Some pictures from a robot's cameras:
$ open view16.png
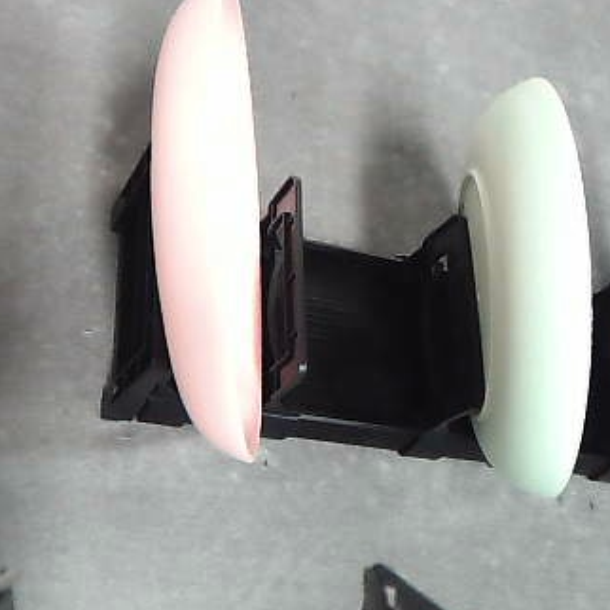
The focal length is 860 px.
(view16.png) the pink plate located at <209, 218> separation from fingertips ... 18.2 centimetres
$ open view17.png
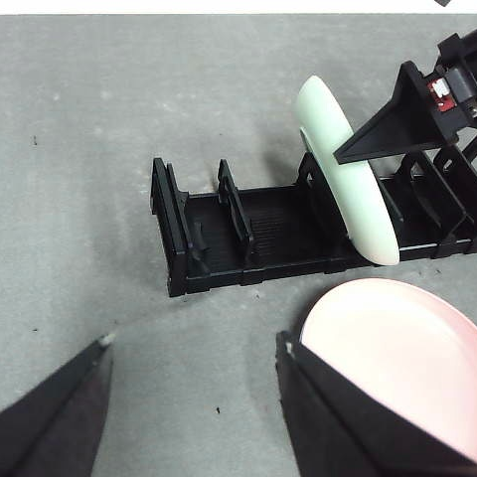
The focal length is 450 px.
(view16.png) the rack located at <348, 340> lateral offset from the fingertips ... Right 8.7 centimetres
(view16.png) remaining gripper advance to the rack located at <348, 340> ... 35.6 centimetres
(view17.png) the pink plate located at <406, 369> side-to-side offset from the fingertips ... Right 20.1 centimetres
